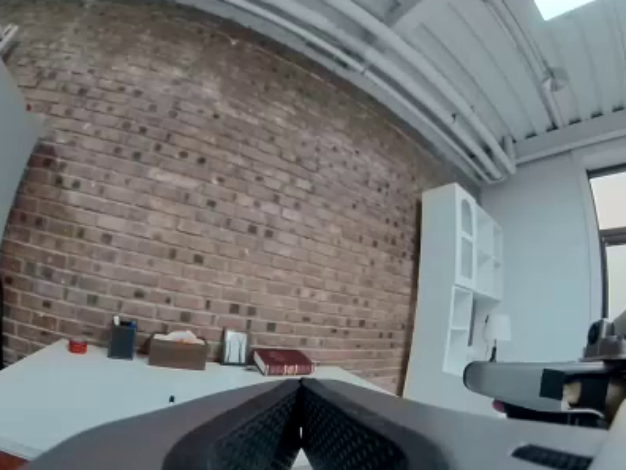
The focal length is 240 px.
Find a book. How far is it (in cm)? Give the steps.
Location: (282, 361)
Opposite edges: (253, 361), (312, 361)
Size in the image = 312 - 253 = 59 px
Actual size ≈ 24.7 cm
Depth = focal length · actual size / size in the image = 240 · 24.7 / 59 = 100.5 cm
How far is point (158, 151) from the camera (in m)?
0.89
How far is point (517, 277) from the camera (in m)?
1.74
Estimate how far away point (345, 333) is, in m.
1.25
